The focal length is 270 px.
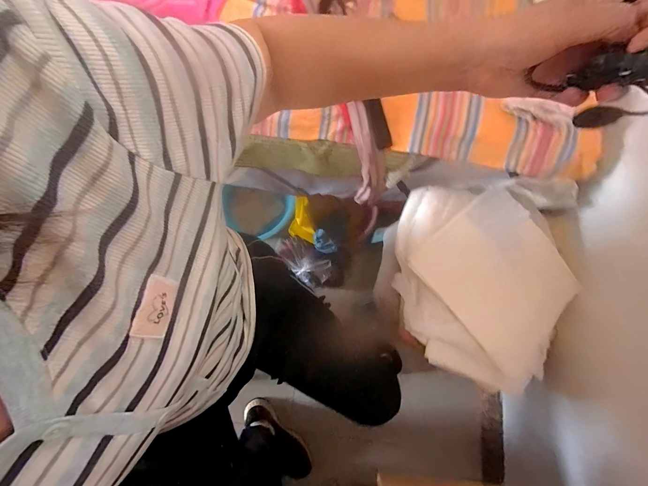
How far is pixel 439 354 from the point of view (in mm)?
497

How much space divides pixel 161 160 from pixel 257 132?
373 millimetres

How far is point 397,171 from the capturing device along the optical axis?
55.8 cm

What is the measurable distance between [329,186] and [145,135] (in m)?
0.511

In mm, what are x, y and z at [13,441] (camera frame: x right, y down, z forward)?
(-170, 108, 150)

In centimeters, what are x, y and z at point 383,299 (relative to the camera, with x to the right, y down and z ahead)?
(13.8, 12.9, 63.4)

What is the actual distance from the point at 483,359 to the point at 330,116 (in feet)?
1.730

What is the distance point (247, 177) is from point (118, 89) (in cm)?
52.5

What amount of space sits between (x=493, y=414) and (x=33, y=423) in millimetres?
1019

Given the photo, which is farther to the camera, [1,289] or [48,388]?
[48,388]

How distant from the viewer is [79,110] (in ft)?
0.433

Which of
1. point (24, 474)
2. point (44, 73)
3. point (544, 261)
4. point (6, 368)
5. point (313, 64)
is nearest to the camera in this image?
point (44, 73)

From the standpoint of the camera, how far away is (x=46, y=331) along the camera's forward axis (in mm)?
152

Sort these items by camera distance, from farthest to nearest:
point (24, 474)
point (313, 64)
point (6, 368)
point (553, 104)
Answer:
point (553, 104), point (313, 64), point (24, 474), point (6, 368)

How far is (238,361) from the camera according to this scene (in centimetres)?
42.5

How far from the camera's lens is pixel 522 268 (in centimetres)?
57.0

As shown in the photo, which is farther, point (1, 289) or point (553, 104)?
point (553, 104)

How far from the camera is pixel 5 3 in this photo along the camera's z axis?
0.113m

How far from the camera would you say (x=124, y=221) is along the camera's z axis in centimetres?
16.6

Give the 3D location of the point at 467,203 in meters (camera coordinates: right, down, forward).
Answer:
(0.294, -0.080, 0.562)

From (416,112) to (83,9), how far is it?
48.6 centimetres

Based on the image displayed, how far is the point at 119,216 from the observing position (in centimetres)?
16.3
